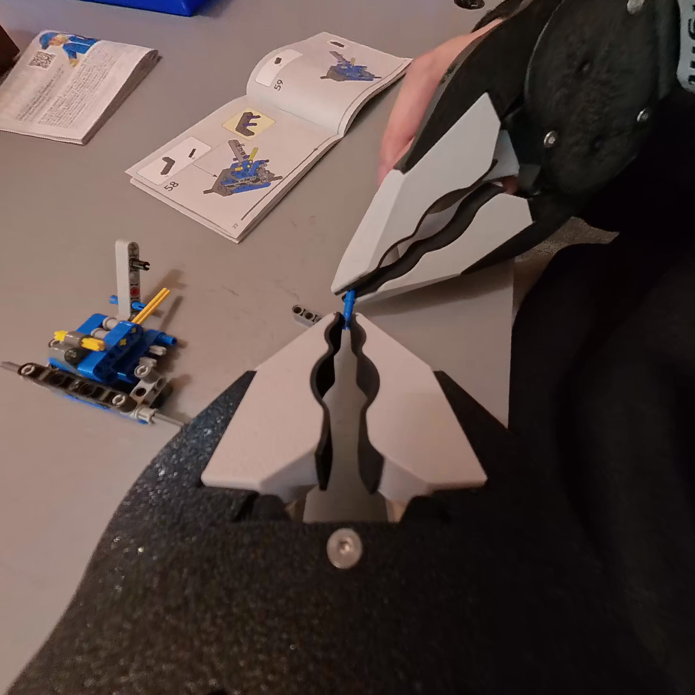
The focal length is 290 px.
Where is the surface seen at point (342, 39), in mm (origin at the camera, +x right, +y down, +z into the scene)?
(-5, -318, 301)

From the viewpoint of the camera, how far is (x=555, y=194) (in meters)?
0.14

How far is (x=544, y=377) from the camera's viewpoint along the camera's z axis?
169 mm

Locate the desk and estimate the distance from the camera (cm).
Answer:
[244, 270], 19.3 cm

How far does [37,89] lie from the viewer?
0.831 ft

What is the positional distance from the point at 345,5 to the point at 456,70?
36.4 cm

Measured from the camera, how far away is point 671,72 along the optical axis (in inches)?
4.56

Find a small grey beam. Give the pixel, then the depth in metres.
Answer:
[306,312], 0.175 metres

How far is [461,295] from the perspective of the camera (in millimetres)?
189

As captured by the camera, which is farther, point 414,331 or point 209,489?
point 414,331

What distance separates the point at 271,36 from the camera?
0.30m

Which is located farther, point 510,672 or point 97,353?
point 97,353

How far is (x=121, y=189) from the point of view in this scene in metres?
0.22

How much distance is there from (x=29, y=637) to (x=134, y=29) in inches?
19.45

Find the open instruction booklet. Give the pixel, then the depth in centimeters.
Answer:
(263, 135), 24.1 centimeters

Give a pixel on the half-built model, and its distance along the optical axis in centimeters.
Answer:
(101, 357), 13.4 centimeters

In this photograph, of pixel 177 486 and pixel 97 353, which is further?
pixel 97 353

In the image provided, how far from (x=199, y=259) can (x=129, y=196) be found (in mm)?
85

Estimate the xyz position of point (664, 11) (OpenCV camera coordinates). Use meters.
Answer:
(0.114, -0.120, 0.105)

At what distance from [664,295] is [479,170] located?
120 millimetres

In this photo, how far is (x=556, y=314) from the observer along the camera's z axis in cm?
19.0
